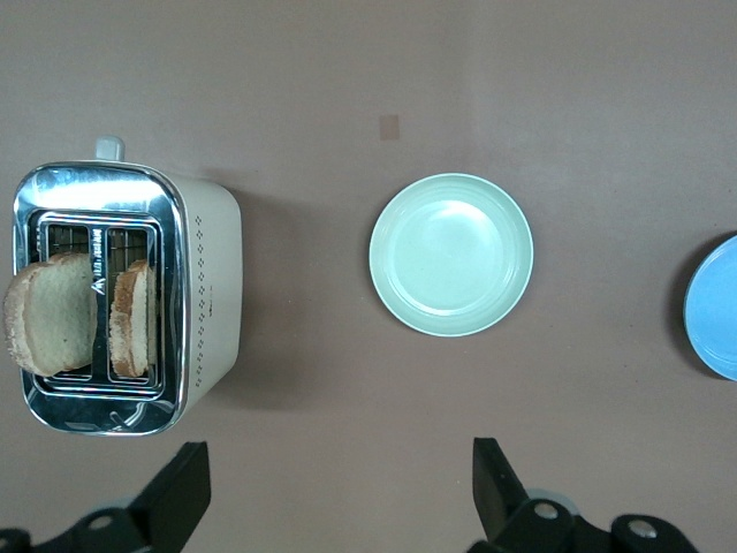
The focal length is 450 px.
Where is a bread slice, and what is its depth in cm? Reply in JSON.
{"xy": [50, 305], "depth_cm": 37.5}
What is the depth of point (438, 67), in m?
0.535
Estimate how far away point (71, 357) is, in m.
0.399
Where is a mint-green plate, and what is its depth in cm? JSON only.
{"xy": [451, 239], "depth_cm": 55.4}
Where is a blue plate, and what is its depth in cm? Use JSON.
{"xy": [709, 310], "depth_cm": 56.0}
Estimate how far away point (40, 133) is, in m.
0.548
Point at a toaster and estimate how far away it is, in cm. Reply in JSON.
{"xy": [106, 207], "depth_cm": 37.9}
